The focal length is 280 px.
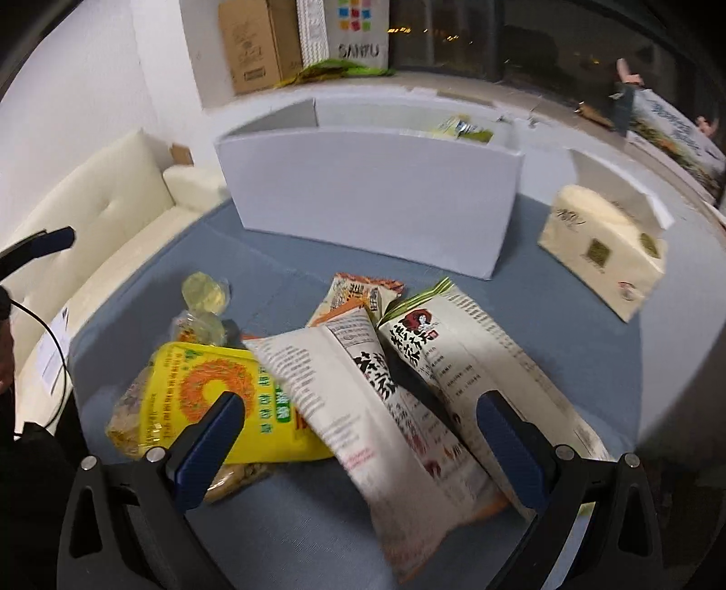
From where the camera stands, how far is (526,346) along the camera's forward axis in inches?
7.18

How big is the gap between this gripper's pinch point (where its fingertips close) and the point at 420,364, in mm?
38

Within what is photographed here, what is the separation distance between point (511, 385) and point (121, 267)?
118.1 centimetres

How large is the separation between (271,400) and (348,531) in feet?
0.29

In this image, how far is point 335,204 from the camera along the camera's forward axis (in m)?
0.23

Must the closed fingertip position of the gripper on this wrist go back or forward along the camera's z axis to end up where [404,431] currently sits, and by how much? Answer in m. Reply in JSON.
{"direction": "back", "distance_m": 0.019}

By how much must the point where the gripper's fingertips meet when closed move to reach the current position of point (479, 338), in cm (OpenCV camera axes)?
(6.4, -2.3, 1.1)

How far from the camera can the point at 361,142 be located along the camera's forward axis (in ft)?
0.57

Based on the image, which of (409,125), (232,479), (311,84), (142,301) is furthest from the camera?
(311,84)

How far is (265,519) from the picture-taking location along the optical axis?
126 millimetres

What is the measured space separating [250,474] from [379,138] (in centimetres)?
23.0

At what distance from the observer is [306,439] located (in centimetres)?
14.5

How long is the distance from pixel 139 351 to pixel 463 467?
0.28 m

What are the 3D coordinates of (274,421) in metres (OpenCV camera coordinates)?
(-0.046, 0.060, 0.144)

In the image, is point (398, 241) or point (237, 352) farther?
point (398, 241)

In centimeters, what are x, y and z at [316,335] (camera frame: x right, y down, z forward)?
(-2.0, 1.0, 13.5)

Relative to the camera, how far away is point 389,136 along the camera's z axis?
161 millimetres

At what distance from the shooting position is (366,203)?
0.22m

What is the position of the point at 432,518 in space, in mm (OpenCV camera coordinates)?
(33, 90, 96)

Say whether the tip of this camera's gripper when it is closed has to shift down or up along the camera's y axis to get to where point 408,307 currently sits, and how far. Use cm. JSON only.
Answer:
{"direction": "up", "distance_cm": 4.1}

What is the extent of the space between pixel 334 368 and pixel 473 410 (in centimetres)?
7.1

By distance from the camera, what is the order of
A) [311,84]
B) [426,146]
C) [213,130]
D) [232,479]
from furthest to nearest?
[213,130]
[311,84]
[426,146]
[232,479]

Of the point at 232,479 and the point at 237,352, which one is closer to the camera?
the point at 232,479

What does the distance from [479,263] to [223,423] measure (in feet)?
0.70

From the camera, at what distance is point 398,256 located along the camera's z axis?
0.814 feet

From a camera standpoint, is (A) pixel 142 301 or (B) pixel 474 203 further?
(A) pixel 142 301

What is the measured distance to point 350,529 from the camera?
0.12m
